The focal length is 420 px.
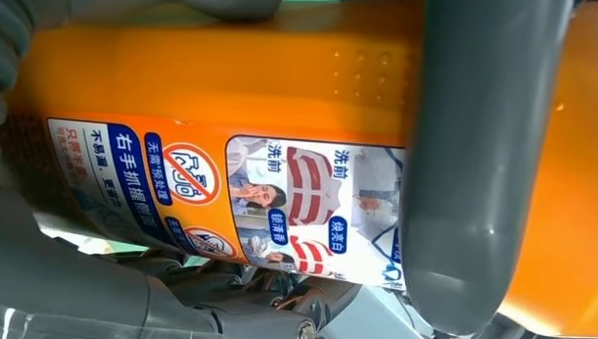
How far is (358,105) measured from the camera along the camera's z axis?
0.09 m

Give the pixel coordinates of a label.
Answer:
[272, 201]

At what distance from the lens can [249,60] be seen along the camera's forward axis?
0.10 meters

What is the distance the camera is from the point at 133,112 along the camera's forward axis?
0.361 feet

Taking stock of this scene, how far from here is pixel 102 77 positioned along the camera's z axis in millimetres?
112

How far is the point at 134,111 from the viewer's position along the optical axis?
110 mm

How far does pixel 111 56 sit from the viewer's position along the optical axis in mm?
111

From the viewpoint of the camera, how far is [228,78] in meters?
0.10
